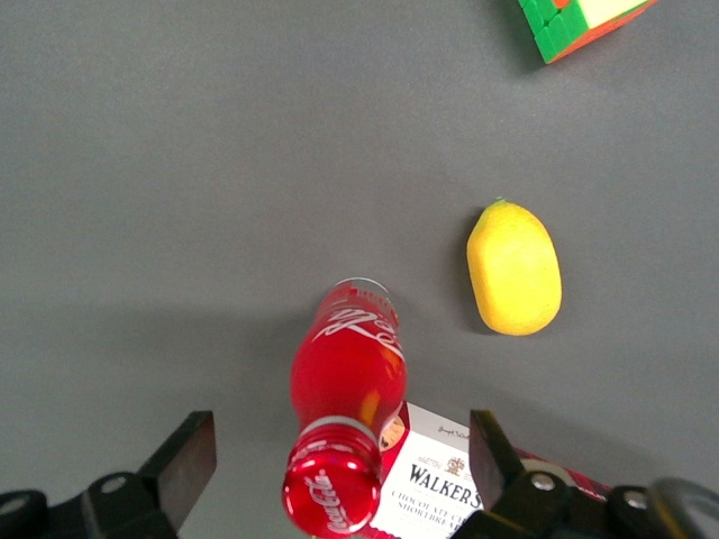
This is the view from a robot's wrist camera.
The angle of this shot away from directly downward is 9 deg.
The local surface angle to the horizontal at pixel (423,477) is 3 deg.
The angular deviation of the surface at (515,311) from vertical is 71 deg.
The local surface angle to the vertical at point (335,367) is 25 deg.
